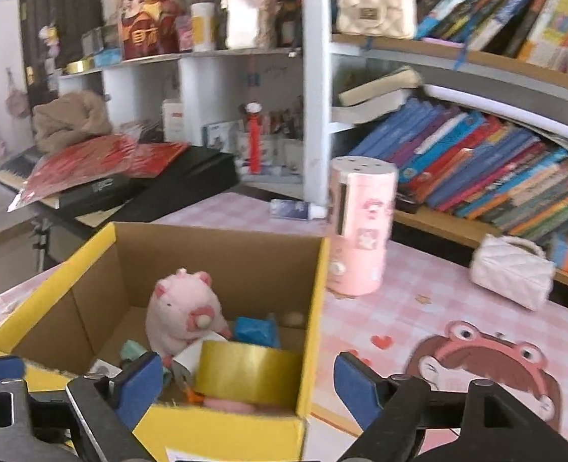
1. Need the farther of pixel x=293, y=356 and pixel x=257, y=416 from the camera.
pixel x=293, y=356
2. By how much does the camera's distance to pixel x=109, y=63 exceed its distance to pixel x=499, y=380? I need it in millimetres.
695
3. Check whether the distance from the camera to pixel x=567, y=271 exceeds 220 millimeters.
Yes
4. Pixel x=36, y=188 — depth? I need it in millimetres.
787
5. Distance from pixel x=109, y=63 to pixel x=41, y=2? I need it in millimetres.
1289
